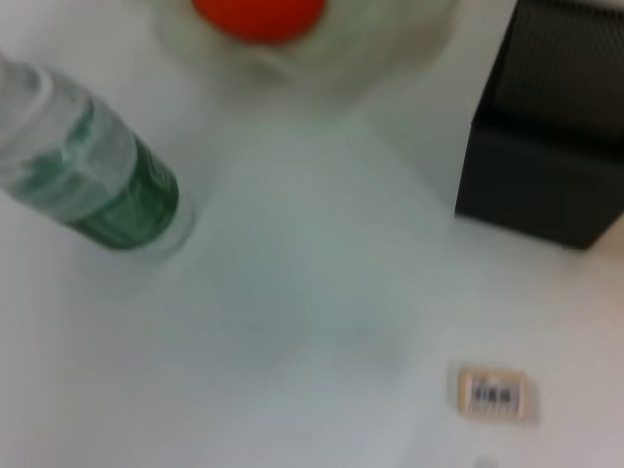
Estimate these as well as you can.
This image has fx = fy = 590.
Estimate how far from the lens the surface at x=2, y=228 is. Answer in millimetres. 378
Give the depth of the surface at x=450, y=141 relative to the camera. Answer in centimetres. 34.8
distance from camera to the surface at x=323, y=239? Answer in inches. 13.4
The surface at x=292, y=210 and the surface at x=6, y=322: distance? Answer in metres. 0.184
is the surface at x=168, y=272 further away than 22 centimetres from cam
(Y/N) Y
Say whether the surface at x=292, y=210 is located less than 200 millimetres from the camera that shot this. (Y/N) N
